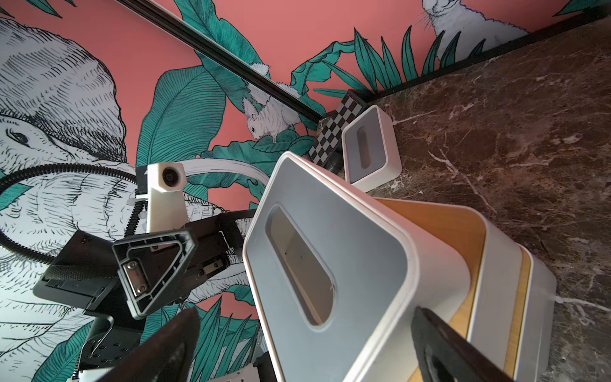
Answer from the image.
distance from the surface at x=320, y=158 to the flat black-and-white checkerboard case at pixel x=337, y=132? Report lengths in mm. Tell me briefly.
Around 94 mm, point to point.
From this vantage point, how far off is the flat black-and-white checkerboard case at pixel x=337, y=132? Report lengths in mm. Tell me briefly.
The flat black-and-white checkerboard case at pixel x=337, y=132 sits about 672 mm away.
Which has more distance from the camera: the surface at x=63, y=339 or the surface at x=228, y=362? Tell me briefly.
The surface at x=228, y=362 lies farther out.
